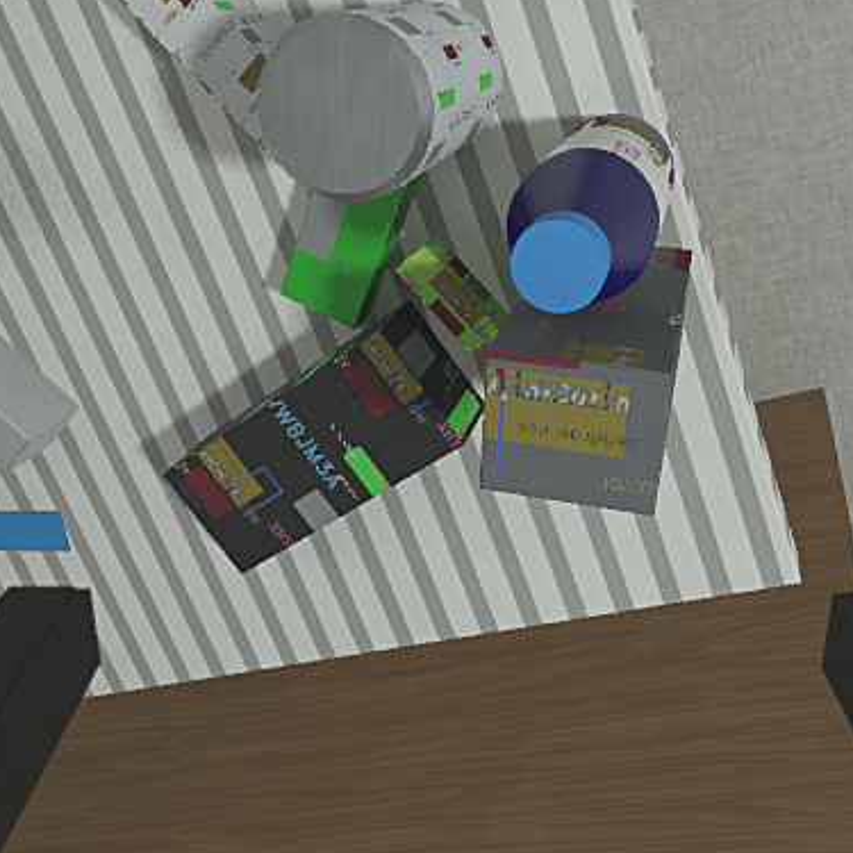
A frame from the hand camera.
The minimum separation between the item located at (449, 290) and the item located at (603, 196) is 5.6 centimetres.
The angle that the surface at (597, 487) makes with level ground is 0°.
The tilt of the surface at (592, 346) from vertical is 0°.
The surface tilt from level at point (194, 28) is 0°.
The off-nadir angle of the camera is 30°.
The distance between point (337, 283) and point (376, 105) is 14.9 centimetres.
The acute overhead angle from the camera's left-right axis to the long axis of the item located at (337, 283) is 70°.
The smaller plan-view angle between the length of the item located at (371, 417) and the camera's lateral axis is 38°.
